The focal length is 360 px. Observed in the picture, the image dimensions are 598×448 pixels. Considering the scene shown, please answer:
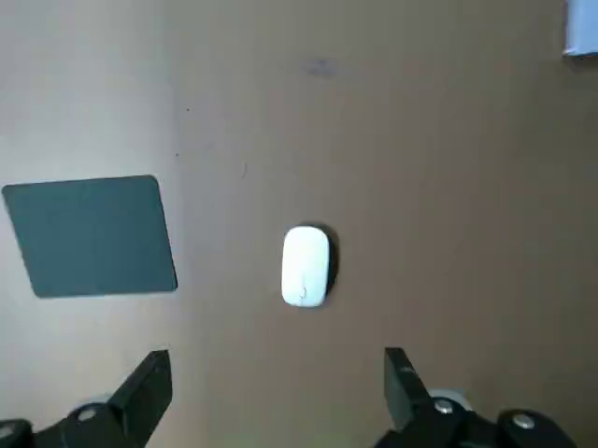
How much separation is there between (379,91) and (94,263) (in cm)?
42.8

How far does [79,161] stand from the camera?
44.5 centimetres

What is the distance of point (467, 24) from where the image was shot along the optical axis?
387 mm

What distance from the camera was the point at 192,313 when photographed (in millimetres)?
506

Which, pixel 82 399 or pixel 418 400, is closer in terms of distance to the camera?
pixel 418 400

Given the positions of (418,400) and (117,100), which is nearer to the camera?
(418,400)

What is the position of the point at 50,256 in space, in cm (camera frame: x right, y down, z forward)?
(-33.7, 4.1, 48.5)

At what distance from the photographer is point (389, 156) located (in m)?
0.432

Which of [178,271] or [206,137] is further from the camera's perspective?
[178,271]

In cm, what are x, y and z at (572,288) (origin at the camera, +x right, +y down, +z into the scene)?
(36.1, 8.4, 47.6)

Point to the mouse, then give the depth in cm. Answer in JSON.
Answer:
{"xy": [306, 266], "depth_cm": 45.6}

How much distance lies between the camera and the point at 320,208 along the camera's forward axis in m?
0.455

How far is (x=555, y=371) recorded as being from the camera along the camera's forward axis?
516 mm

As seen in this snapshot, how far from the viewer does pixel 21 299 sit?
0.508m

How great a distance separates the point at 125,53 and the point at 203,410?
1.668 feet

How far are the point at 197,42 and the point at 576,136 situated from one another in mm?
449

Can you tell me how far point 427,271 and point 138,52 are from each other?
439 mm

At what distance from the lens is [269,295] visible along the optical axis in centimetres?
49.5
